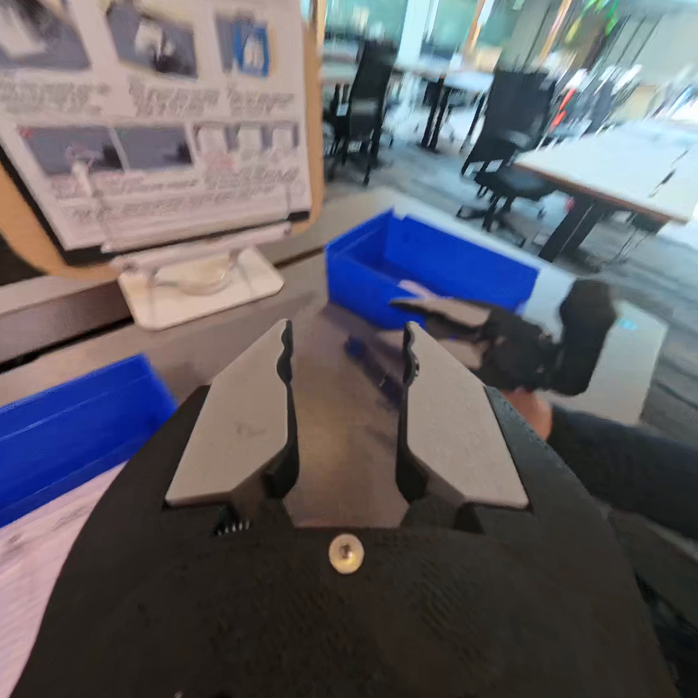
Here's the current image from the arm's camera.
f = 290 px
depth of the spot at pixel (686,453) It's 307 mm away.
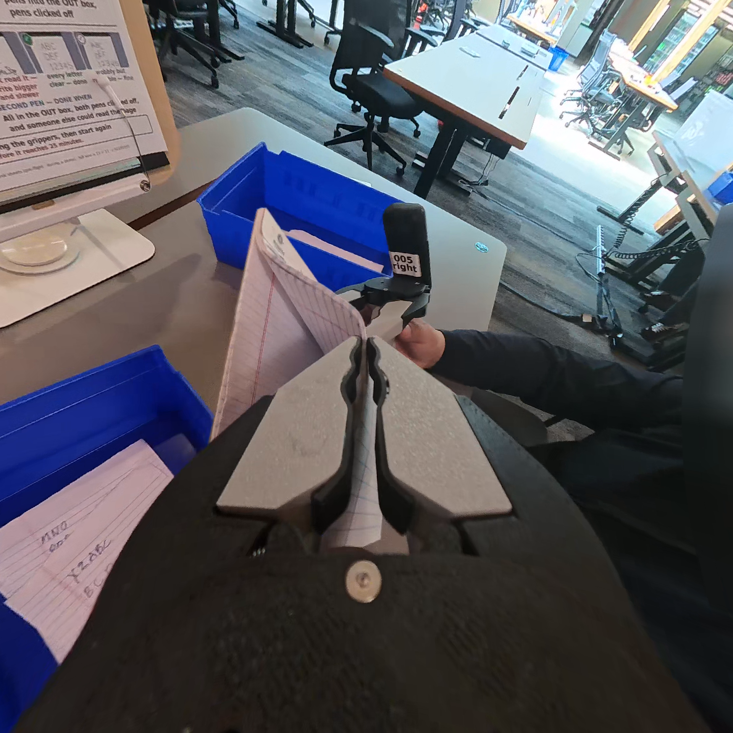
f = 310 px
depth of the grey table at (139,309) It's 407 mm away.
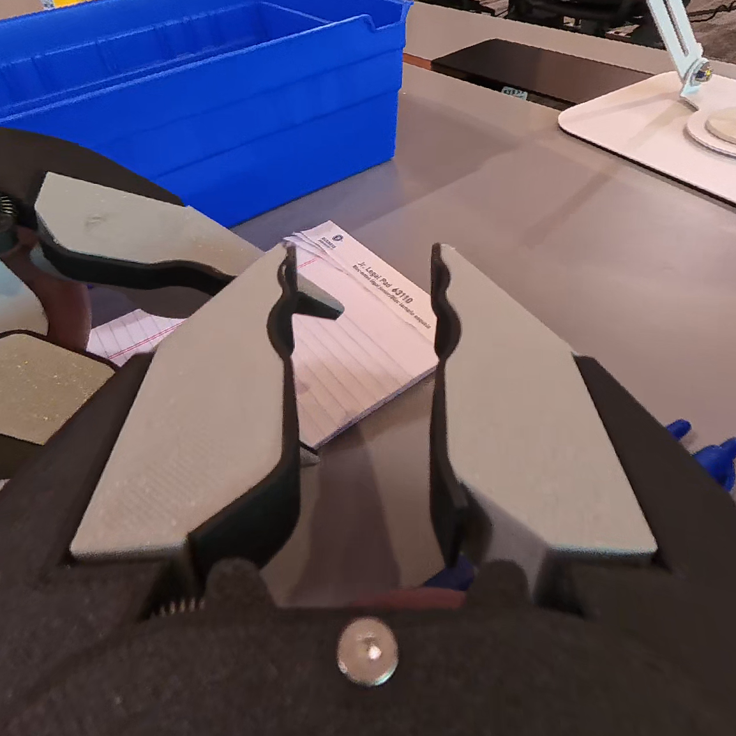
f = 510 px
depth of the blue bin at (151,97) It's 231 mm away.
